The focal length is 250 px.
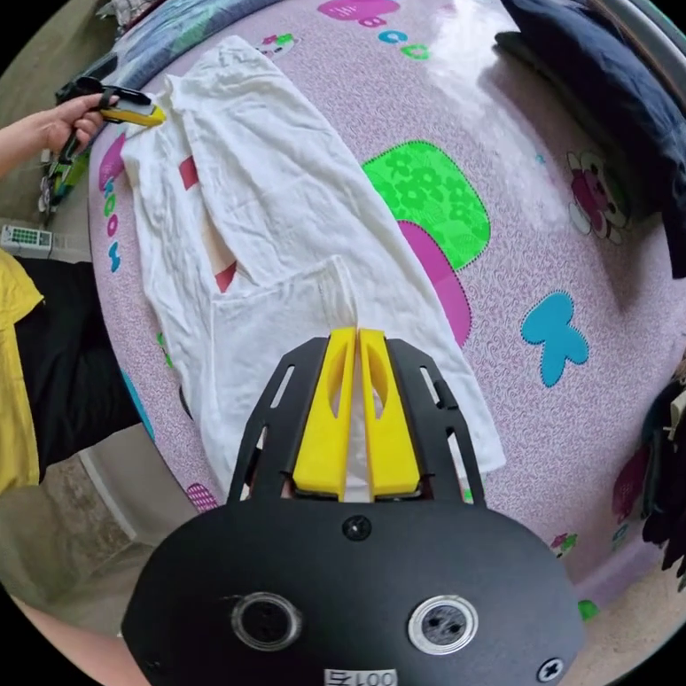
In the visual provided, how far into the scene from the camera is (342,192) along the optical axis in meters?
0.22

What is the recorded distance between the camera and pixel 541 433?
222 millimetres

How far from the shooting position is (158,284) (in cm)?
27.4

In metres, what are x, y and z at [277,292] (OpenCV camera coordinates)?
(-0.065, -0.050, 0.239)

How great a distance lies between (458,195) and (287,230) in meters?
0.18

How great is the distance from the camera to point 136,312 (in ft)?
0.97

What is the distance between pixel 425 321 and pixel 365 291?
62 millimetres

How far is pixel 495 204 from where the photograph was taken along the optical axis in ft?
0.67

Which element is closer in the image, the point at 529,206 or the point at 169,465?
the point at 529,206

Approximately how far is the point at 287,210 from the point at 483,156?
22.3cm

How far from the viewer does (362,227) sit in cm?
22.4

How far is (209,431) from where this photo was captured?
255 mm

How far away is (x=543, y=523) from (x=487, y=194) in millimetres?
440

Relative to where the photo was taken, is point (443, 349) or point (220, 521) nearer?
point (220, 521)

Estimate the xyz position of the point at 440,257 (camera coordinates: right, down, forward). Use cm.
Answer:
(9.5, -8.3, 22.2)

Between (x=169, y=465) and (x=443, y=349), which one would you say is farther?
(x=169, y=465)

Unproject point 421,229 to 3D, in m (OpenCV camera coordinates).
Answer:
(0.076, -0.112, 0.222)

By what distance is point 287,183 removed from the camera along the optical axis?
23.4cm

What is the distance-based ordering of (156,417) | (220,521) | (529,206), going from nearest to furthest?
(220,521) < (529,206) < (156,417)

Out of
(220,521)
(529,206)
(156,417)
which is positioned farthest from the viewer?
(156,417)

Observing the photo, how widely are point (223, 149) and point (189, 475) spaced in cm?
46.1

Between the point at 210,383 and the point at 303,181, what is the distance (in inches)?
9.55

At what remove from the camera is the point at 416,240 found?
0.736 feet
